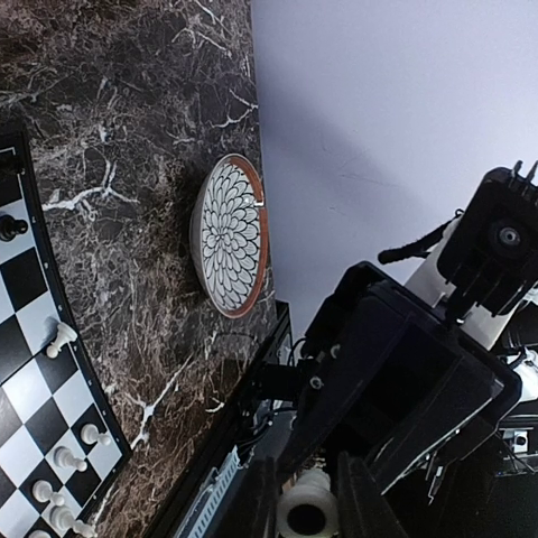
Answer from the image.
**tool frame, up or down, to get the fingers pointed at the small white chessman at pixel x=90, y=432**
down

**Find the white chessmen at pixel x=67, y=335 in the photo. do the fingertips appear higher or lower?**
Lower.

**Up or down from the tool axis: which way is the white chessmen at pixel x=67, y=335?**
down

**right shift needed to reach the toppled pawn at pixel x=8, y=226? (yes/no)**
No.

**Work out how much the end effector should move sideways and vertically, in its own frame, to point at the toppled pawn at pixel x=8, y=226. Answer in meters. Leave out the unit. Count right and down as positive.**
-0.169, -0.038

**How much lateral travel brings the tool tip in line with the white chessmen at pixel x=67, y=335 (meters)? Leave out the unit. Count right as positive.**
-0.156

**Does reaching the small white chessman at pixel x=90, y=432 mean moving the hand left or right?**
left

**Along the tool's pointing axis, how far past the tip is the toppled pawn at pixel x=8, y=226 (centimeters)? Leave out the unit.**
10.8

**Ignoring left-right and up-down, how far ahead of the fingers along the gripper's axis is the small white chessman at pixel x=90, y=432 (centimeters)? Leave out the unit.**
10.8

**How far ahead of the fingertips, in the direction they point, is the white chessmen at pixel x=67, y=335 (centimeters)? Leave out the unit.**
12.2

